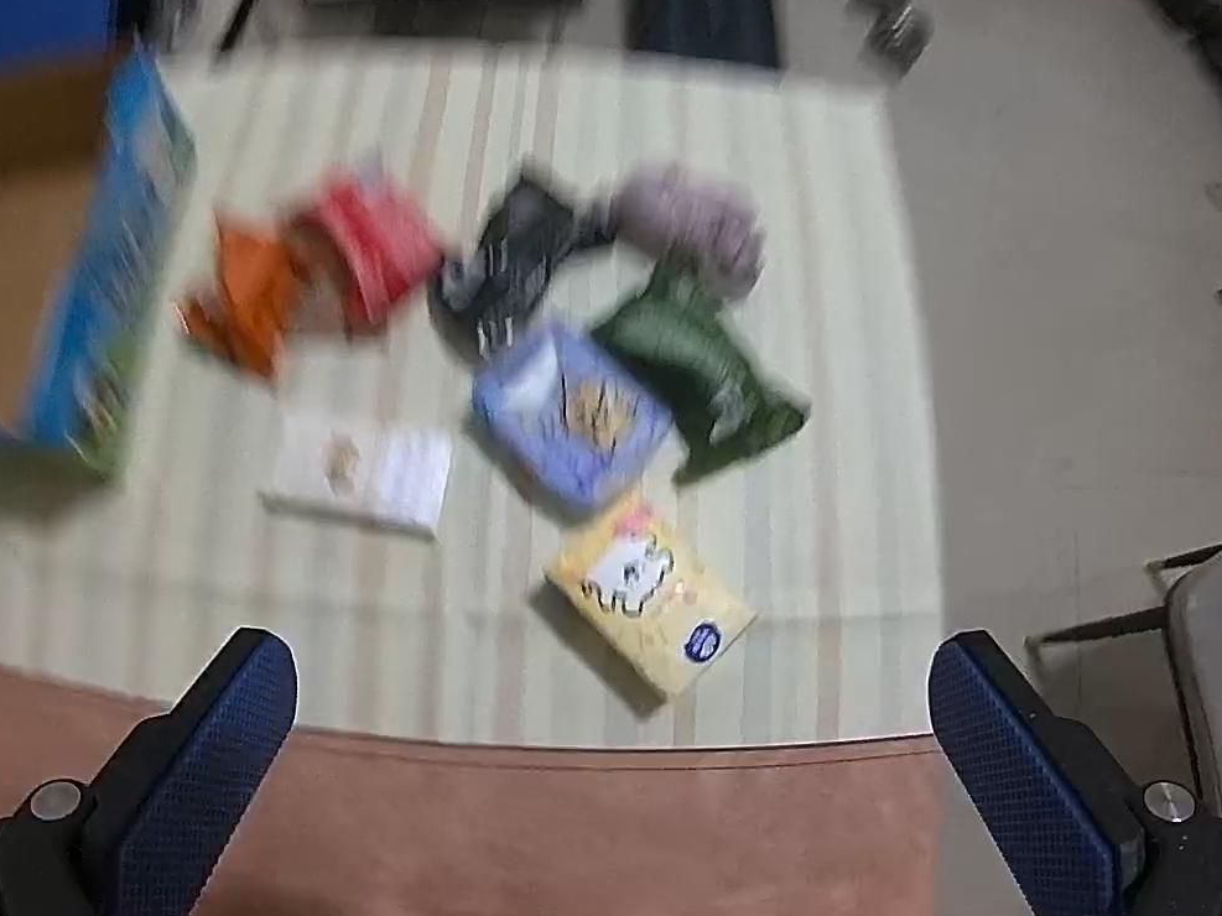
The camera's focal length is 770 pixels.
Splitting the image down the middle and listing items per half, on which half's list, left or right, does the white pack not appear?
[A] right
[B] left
A
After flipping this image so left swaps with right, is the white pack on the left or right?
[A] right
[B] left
A
